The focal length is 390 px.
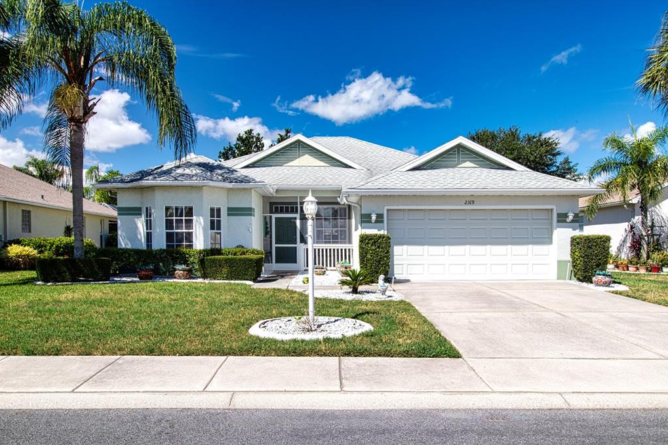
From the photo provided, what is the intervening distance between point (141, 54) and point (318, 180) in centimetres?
745

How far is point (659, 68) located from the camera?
10.1 metres

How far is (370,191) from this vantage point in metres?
12.4

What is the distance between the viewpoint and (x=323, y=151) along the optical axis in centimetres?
1786

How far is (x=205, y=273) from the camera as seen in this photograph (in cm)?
1276

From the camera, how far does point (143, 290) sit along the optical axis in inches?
419

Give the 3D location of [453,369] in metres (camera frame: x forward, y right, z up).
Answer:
(5.05, 1.54, -1.89)

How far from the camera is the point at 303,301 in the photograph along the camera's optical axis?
9213 mm

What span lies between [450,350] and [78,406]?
4.62m

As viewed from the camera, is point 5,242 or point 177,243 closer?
point 177,243

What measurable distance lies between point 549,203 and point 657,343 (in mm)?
7581

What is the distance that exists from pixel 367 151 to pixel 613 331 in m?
16.4

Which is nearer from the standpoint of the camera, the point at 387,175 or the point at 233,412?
the point at 233,412

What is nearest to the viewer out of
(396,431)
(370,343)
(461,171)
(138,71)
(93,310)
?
(396,431)

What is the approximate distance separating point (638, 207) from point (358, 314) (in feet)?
60.1

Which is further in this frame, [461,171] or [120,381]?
[461,171]

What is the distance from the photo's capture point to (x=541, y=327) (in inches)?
280

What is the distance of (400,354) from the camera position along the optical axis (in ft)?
18.1

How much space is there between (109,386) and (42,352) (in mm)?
1895

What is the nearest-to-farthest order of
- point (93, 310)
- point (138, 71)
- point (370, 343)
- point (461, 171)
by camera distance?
1. point (370, 343)
2. point (93, 310)
3. point (138, 71)
4. point (461, 171)

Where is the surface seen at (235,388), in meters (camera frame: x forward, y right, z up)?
(4.43, -1.11, -1.87)

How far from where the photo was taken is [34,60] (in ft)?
36.6

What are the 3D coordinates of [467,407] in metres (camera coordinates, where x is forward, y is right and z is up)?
(4.12, 1.39, -1.94)
